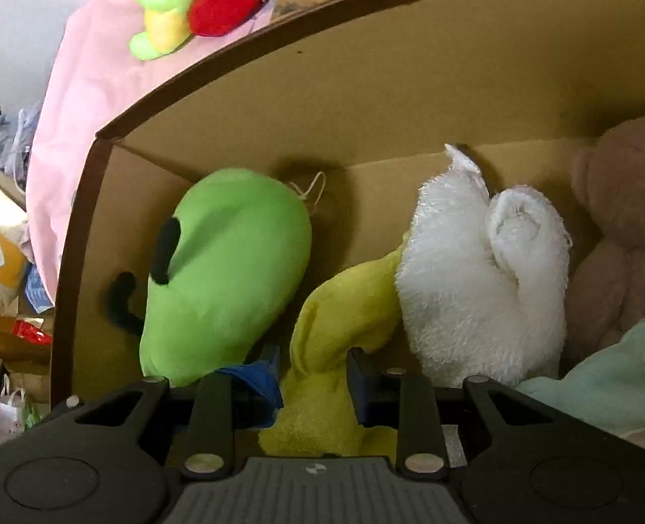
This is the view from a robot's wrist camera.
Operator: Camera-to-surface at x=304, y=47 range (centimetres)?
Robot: 13.2cm.
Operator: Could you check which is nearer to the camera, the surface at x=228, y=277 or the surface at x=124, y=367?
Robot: The surface at x=228, y=277.
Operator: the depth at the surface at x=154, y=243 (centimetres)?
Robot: 21.9cm.
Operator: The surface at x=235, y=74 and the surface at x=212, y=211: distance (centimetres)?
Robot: 6.3cm.
